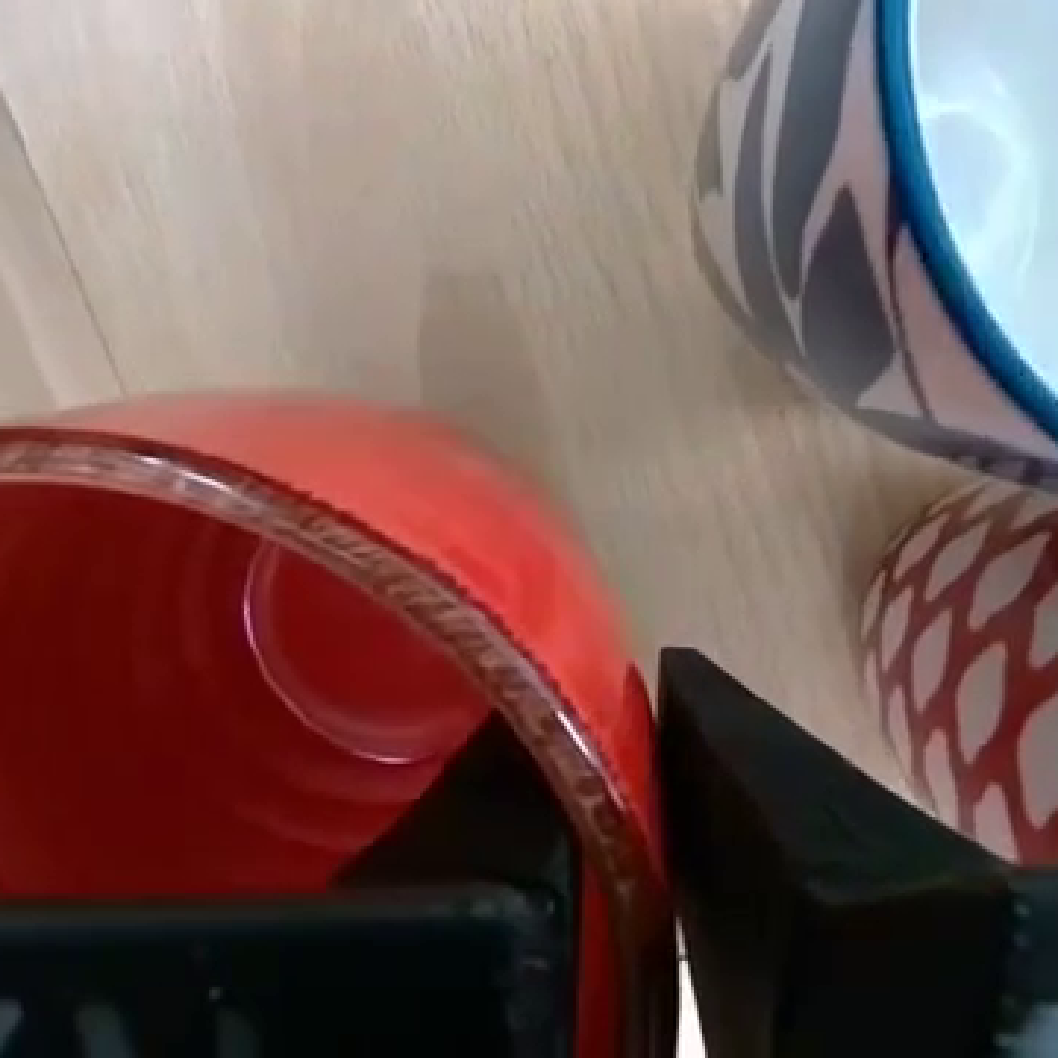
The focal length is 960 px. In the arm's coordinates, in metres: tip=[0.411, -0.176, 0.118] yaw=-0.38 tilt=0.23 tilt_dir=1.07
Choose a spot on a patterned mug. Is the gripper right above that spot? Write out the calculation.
Patterned mug: pixel (974, 265)
Spot straight below the gripper: (583, 594)
Error right in the picture: about 0.022 m
Error up in the picture: about 0.043 m
Picture right, in the arm's axes = (cos(yaw), sin(yaw)) = (cos(-0.38), sin(-0.38)) = (0.929, -0.371)
Picture up, in the arm's axes = (-sin(yaw), cos(yaw)) = (0.371, 0.929)
Move = error right * picture right + error up * picture up = 0.022 * (0.929, -0.371) + 0.043 * (0.371, 0.929) = (0.036, 0.032) m
Target = tip + move = (0.411, -0.176) + (0.036, 0.032) = (0.447, -0.144) m
Length of the move = sqrt(0.036^2 + 0.032^2) = 0.048 m
Lined up (within 0.02 m)? 0.048 >= 0.02, so no
